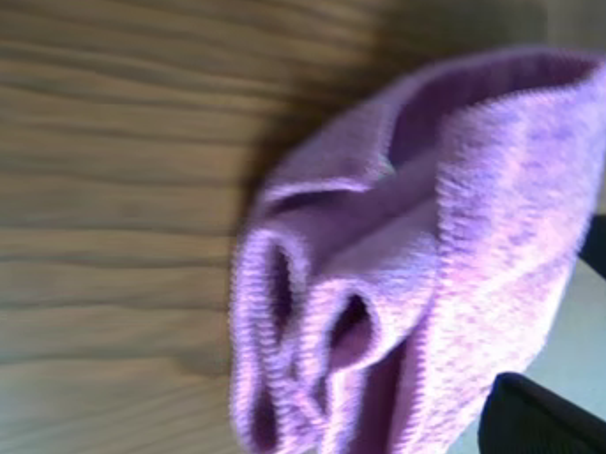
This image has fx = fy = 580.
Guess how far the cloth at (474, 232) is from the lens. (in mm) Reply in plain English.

In this image, the depth of the cloth at (474, 232) is roughly 159 mm.

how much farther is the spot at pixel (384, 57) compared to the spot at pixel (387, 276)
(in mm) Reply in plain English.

From the viewpoint, the spot at pixel (384, 57) is farther than the spot at pixel (387, 276) by approximately 49 mm.

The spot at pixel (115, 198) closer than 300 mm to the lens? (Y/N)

Y.

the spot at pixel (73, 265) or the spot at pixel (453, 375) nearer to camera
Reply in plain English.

From the camera's viewpoint, the closer of the spot at pixel (73, 265) and the spot at pixel (453, 375) is the spot at pixel (73, 265).

